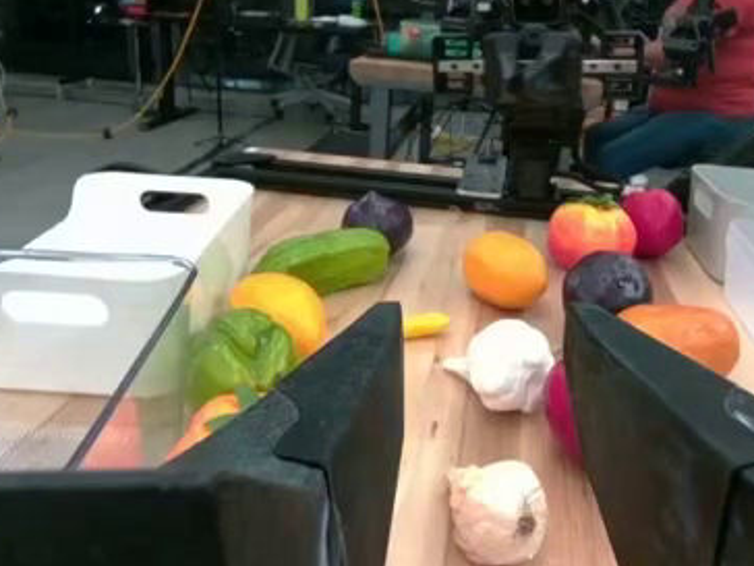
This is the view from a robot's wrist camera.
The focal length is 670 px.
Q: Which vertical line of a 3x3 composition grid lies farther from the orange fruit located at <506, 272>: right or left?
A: left
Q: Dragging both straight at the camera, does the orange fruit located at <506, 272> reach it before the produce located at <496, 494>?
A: no
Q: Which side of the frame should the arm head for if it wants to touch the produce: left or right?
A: right
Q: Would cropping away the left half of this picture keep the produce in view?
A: yes
